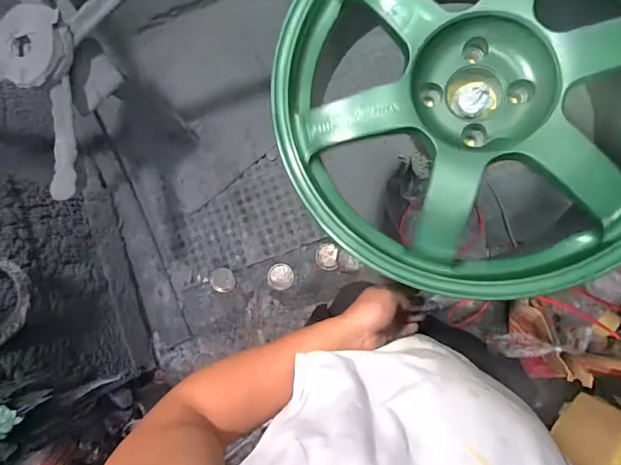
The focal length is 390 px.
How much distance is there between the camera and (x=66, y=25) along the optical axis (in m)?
0.85

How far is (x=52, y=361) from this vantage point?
3.358 ft

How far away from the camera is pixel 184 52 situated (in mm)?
1646

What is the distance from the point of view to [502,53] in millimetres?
444

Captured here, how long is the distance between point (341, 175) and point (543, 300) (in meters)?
0.80

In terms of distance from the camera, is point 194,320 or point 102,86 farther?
point 194,320

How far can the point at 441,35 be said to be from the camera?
0.45 meters

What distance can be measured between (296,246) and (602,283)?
1.01 metres

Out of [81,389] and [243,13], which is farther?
[243,13]

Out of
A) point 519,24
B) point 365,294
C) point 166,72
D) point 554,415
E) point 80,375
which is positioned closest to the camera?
point 519,24

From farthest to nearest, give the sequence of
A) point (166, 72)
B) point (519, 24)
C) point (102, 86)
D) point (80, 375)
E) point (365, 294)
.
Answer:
point (166, 72)
point (80, 375)
point (102, 86)
point (365, 294)
point (519, 24)

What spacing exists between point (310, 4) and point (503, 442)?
49.2 centimetres

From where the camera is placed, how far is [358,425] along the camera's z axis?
307mm

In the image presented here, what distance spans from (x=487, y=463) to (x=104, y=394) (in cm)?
132.1

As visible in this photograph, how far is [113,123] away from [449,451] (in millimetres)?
1786

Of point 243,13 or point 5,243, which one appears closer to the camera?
point 5,243

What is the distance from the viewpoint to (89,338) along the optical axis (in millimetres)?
1233

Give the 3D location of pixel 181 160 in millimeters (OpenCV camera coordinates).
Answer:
(-517, -290, 1577)

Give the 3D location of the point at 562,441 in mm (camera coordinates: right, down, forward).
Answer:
(868, 720, 1352)

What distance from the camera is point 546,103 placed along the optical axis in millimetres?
430

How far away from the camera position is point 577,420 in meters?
1.32

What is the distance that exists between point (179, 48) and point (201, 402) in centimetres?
159.6

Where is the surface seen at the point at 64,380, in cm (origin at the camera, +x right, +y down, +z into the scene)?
(-66.1, 39.7, 105.6)
